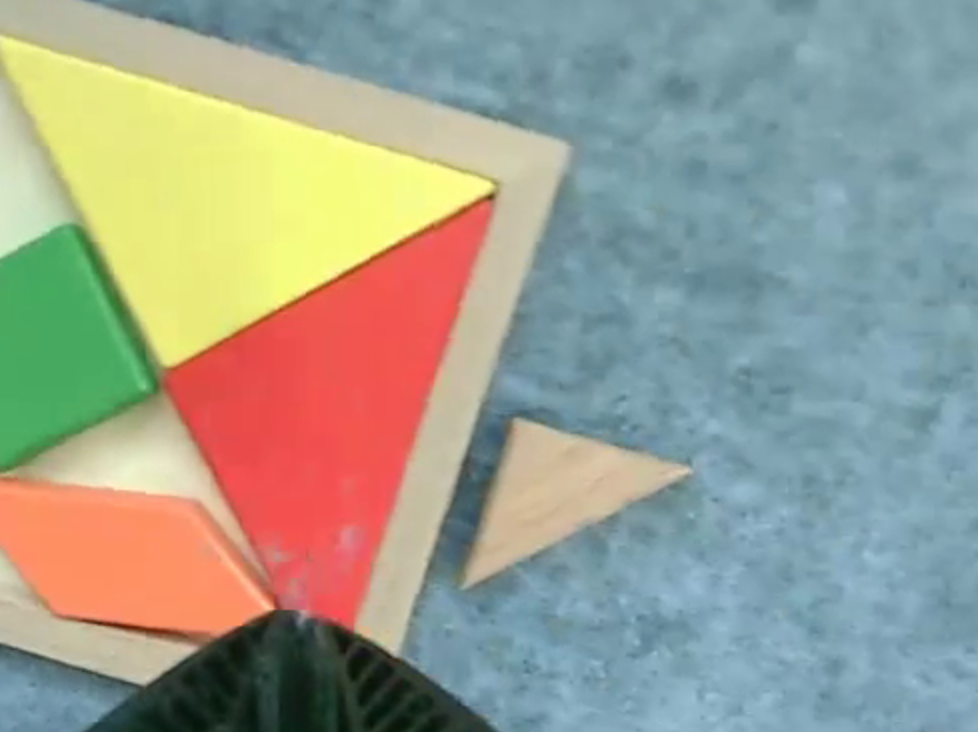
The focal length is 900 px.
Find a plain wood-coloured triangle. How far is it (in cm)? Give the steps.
Location: (559, 489)
Endpoints: (519, 418), (577, 530)
Span in pixels = sqrt((577 - 519)^2 + (530 - 418)^2) = 126 px
True span: about 2.3 cm
Depth = focal length * true span / span in pixels = 900 * 2.3 / 126 = 16.4 cm
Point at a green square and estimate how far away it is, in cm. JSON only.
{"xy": [33, 345], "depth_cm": 16.8}
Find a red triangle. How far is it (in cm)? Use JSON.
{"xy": [323, 433], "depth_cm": 16.9}
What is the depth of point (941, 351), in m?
0.167
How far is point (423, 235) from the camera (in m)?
0.162
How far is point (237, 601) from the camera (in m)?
0.176
